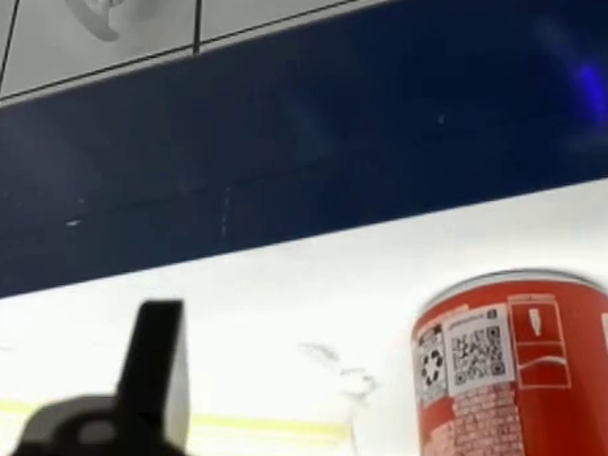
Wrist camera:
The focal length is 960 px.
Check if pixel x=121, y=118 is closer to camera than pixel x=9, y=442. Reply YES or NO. YES
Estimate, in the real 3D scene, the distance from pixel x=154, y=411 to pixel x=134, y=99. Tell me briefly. Approximately 17.4 centimeters.
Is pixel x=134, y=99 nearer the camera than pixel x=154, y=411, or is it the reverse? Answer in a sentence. Pixel x=154, y=411 is closest.
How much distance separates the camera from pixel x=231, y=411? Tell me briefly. Maybe 30.7 centimeters.
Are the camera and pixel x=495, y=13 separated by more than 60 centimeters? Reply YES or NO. NO
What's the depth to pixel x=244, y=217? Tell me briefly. Maybe 24.3 centimeters.
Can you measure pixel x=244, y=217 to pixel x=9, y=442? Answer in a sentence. The distance is about 14.1 centimeters.
